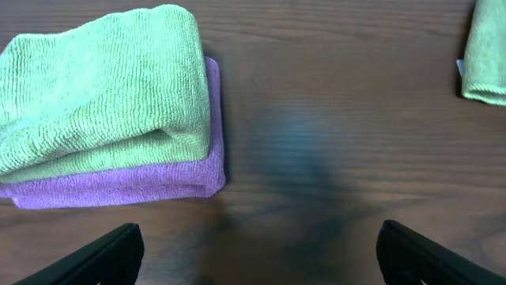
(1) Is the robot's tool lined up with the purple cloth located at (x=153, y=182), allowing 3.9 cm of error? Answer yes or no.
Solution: No
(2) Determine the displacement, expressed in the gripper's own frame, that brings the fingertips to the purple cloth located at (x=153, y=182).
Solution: Left by 6.6 cm; down by 2.5 cm; forward by 7.0 cm
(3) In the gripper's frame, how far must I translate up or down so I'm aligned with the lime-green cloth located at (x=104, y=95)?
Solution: Up by 3.6 cm
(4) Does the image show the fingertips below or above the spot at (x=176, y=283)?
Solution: Above
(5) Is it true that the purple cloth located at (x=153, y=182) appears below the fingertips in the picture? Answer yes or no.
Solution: No
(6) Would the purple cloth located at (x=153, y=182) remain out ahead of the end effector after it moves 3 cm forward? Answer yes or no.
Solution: Yes
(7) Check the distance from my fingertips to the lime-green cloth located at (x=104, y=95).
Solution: 10.4 cm
